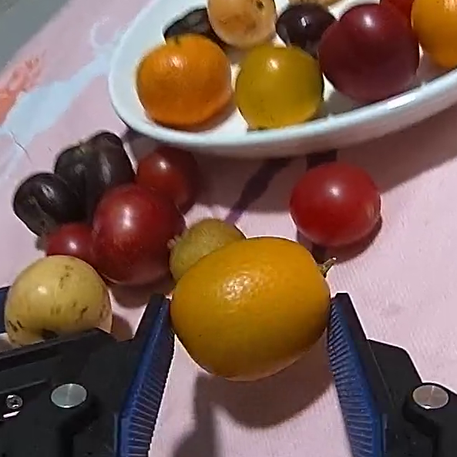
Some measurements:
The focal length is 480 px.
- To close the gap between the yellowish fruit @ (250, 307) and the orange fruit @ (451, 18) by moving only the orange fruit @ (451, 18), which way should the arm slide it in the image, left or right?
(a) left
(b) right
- (a)
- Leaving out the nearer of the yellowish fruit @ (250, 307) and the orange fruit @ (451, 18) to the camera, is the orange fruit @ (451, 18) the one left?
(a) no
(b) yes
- (b)
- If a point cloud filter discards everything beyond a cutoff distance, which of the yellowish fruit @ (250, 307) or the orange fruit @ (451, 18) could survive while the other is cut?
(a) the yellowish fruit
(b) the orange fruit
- (a)
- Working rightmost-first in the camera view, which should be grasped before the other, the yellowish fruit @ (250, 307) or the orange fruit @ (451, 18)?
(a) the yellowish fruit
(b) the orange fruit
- (b)
